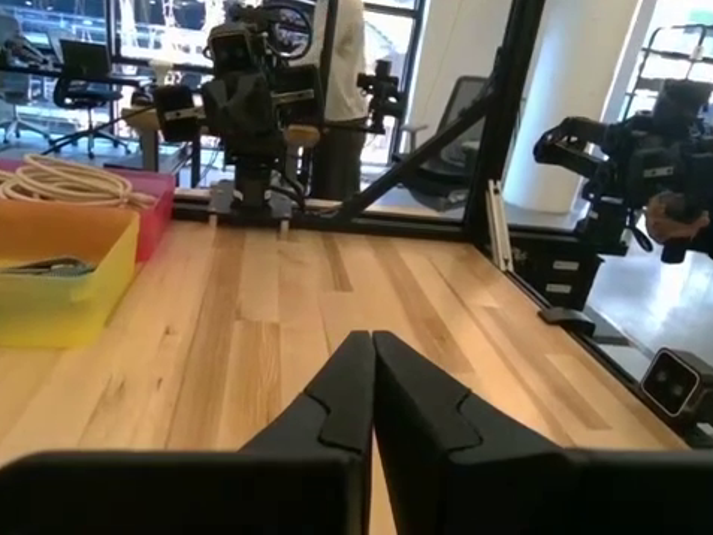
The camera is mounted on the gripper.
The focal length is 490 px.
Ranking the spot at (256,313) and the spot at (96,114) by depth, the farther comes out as the spot at (96,114).
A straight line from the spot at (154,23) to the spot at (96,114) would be 3 ft long.
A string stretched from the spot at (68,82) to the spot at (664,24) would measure 16 ft.
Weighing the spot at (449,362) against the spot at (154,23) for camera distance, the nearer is the spot at (449,362).
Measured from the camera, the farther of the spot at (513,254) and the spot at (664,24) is the spot at (664,24).
